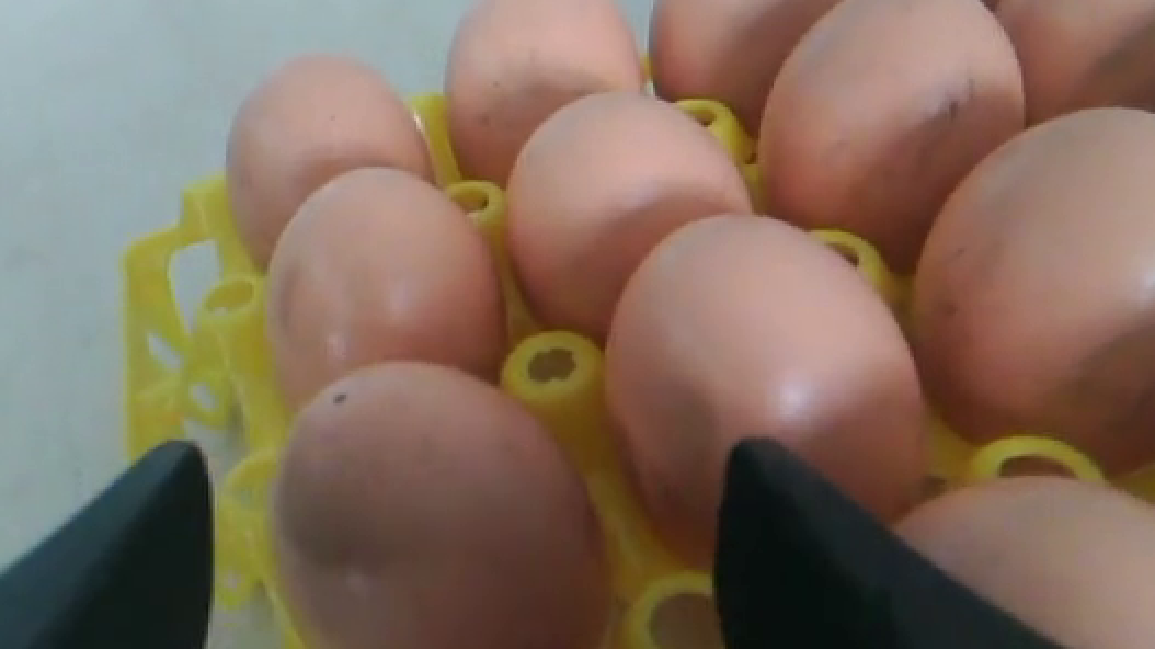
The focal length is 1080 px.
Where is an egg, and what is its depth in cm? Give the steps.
Position in the image: (439, 544)
Edge pixels: (288, 602), (583, 485)
Span in pixels = √((583 - 288)² + (602 - 485)²) = 317 px
Physical span ≈ 3.9 cm
Depth = focal length × physical span / span in pixels = 1080 × 3.9 / 317 = 13.3 cm
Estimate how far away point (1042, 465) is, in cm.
14.0
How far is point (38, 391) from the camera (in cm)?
26.9
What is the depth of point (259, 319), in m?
0.194
